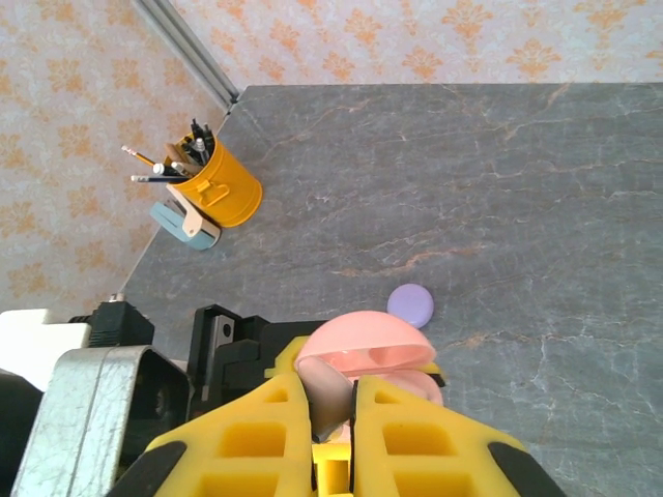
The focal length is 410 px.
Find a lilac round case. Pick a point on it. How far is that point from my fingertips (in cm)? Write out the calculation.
Where the fingertips would meet: at (337, 397), depth: about 9.3 cm
Lilac round case: at (411, 304), depth: about 42.2 cm
Ahead = object depth - fingertip depth = 42.2 - 9.3 = 32.9 cm
Right of the fingertips: about 7.9 cm
Down from the fingertips: about 2.7 cm
Distance = sqrt(ahead^2 + right^2 + down^2) = sqrt(32.9^2 + 7.9^2 + 2.7^2) = 33.9 cm
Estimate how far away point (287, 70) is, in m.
0.704
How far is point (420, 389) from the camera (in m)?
0.137
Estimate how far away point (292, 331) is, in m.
0.160
